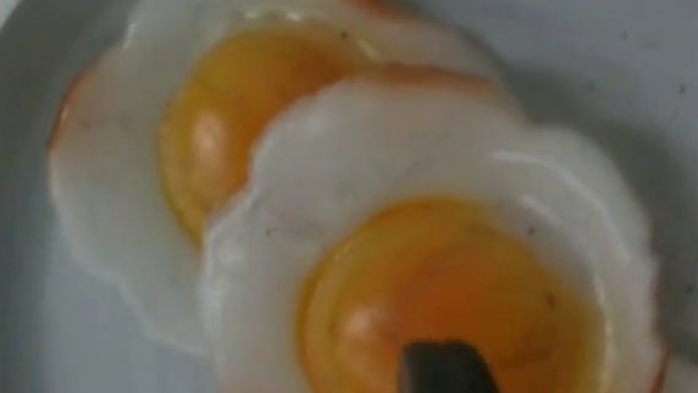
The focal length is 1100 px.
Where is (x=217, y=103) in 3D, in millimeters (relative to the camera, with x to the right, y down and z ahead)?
(-21, -15, 179)

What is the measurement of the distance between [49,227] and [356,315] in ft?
0.21

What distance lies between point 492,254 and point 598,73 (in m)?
0.03

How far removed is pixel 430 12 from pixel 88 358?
8.8cm

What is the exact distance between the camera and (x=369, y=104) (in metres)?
0.17

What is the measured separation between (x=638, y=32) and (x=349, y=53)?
0.04 metres

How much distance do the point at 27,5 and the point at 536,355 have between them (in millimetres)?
100

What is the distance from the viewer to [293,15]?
17.8cm

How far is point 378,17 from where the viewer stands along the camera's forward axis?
17.6 centimetres

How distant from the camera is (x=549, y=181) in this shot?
169 millimetres

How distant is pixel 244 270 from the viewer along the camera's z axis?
0.577ft

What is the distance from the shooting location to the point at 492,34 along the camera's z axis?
0.574ft

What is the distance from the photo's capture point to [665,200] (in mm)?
171

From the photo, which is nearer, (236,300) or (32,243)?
(236,300)

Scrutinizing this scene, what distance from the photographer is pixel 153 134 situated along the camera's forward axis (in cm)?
18.4

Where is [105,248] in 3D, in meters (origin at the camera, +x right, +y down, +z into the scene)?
(-0.043, 0.009, 0.192)

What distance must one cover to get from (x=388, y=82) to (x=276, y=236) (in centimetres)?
3.0

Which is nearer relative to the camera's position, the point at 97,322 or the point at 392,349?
the point at 392,349

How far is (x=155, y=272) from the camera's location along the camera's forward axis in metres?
0.19

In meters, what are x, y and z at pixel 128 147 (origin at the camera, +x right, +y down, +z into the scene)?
(-0.038, -0.008, 0.186)

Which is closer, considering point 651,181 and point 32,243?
point 651,181
